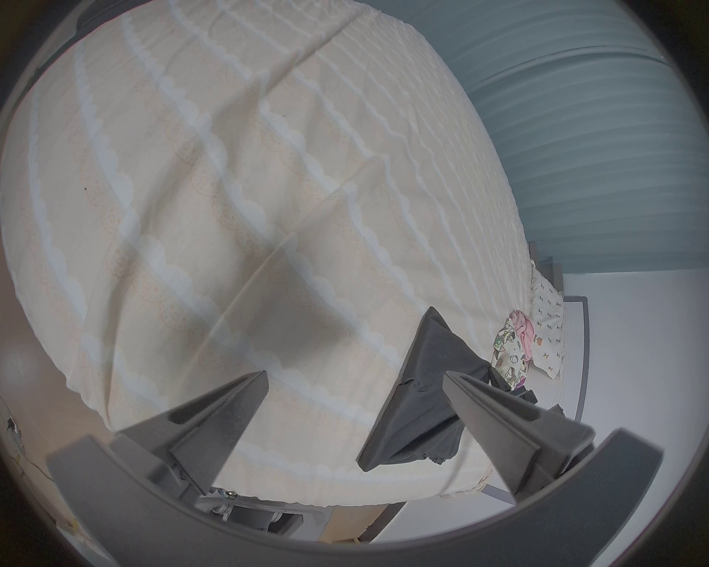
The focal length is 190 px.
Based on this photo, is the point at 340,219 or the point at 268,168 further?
the point at 340,219

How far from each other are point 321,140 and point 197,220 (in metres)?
0.142

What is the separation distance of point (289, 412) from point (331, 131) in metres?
0.279

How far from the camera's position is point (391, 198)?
0.220 metres

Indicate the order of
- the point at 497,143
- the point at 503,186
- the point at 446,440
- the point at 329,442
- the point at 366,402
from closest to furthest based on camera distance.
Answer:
the point at 329,442 < the point at 366,402 < the point at 446,440 < the point at 503,186 < the point at 497,143

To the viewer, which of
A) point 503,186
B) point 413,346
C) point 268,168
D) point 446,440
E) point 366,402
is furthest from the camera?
point 503,186

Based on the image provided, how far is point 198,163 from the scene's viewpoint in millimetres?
101

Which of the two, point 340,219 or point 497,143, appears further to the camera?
point 497,143

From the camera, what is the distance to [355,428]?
18.2 centimetres

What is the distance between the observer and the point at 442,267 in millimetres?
285

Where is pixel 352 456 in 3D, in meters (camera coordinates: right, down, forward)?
(0.000, 0.201, 0.176)

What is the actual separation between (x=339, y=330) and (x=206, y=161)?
180 mm

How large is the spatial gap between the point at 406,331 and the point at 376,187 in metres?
0.177

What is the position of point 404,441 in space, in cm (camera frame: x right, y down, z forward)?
(7.1, 21.4, 21.0)

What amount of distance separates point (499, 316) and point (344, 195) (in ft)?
1.908

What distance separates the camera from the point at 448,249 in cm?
29.9

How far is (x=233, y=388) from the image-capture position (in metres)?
0.069

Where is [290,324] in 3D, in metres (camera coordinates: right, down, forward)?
(-0.050, 0.033, 0.149)

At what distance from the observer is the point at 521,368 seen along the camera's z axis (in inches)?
16.79

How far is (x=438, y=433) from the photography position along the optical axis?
249 millimetres

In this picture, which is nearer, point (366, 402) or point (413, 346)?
point (366, 402)

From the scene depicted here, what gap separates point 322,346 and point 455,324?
24.9 cm

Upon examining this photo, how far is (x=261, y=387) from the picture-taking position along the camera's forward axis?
0.089 m
